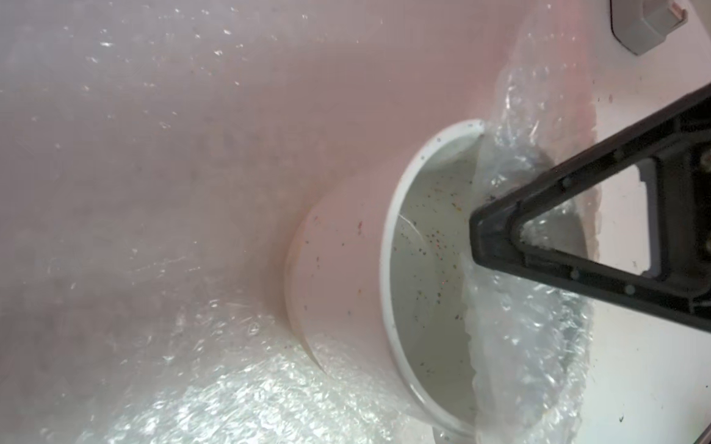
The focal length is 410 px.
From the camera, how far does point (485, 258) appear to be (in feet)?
0.381

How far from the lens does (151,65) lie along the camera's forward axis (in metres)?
0.173

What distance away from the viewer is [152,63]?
0.173 m

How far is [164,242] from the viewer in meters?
0.166

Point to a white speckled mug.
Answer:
(339, 261)

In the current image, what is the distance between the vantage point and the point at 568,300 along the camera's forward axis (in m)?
0.121

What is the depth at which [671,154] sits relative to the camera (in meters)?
0.105

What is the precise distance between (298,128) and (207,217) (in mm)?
54

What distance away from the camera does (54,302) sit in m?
0.150

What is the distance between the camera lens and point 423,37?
236 millimetres

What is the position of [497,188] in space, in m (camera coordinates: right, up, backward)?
(0.045, 0.010, -0.124)

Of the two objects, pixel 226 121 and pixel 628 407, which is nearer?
pixel 226 121

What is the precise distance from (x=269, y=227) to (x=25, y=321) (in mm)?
81

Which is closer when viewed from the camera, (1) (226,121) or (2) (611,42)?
(1) (226,121)

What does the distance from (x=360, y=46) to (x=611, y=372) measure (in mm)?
282

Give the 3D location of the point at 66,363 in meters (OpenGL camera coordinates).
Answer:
(-0.093, -0.044, -0.148)

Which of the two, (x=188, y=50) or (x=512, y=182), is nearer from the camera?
(x=512, y=182)

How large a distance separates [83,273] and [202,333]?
0.042 m
